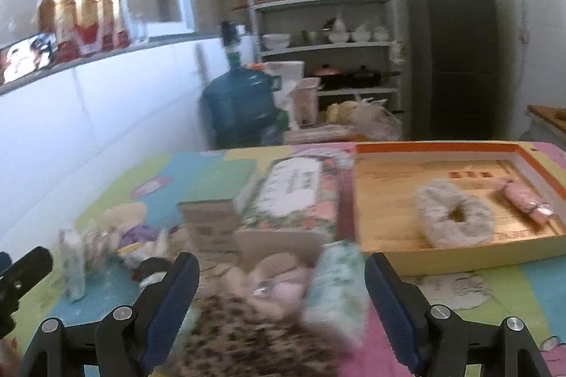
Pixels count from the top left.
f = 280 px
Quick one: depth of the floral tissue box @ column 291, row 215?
233 millimeters from the camera.
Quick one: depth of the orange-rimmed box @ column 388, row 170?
380 millimeters from the camera.
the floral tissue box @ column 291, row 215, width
Something like 83 millimeters.
